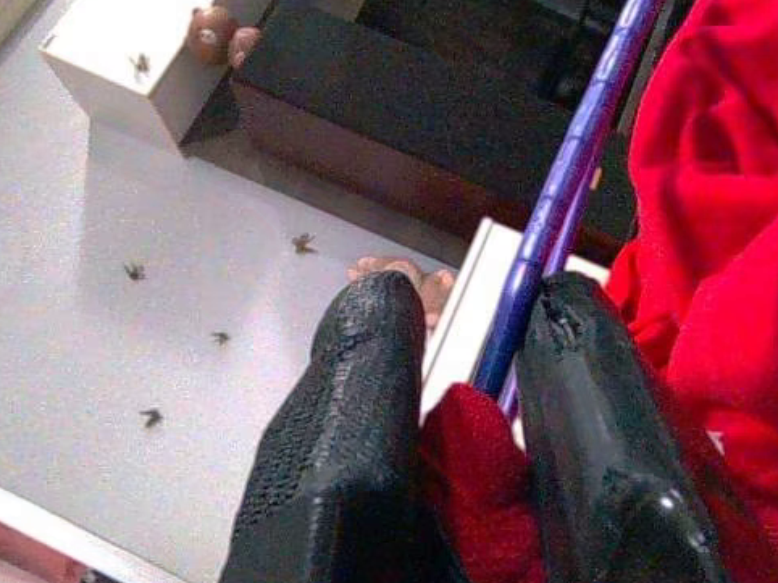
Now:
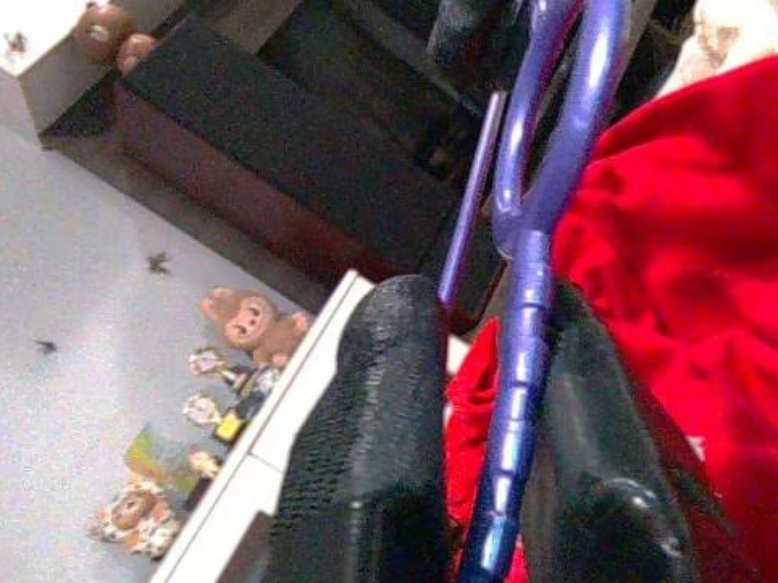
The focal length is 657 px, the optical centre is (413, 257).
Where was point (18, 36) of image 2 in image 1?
[141, 57]
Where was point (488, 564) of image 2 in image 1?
on the gripper
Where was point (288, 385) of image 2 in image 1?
[440, 345]
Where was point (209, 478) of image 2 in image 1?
hidden
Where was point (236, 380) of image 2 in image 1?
hidden
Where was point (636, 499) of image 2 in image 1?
on the gripper
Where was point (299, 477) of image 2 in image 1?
on the gripper
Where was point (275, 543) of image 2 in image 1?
on the gripper
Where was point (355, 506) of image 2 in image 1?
on the gripper
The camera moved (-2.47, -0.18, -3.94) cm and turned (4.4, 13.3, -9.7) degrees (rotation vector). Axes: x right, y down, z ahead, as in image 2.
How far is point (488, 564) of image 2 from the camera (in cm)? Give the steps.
In image 1: it moves with the camera, so can't triangulate
Depth ≈ 6.6 cm
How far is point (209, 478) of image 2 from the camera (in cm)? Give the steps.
In image 1: hidden, so can't triangulate
Depth ≈ 120.1 cm
